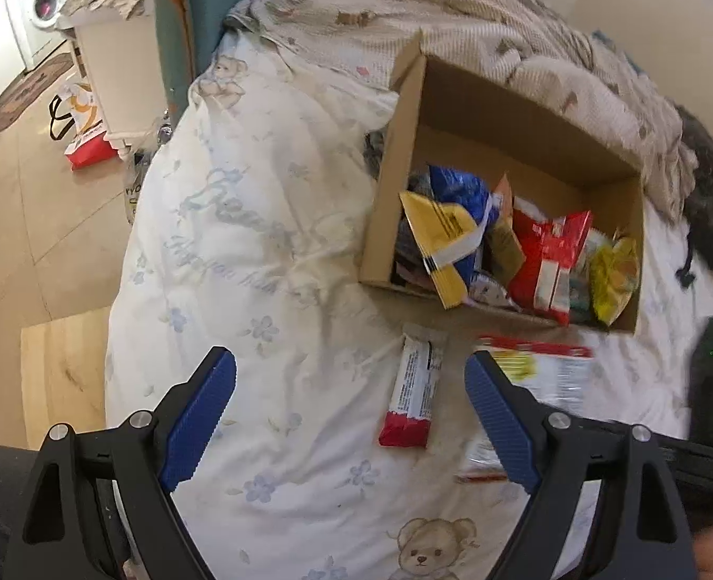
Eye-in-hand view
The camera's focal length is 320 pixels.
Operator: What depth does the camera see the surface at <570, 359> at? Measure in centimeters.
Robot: It's 20.9cm away.
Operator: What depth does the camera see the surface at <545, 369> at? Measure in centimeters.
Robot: About 20.8cm.
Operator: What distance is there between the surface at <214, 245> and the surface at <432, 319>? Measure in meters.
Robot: approx 0.205m
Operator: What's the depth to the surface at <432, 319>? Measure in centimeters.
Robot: Its depth is about 28.6cm.
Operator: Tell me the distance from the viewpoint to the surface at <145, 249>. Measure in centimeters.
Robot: I'd estimate 25.3cm.
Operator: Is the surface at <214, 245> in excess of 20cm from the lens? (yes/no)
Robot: Yes
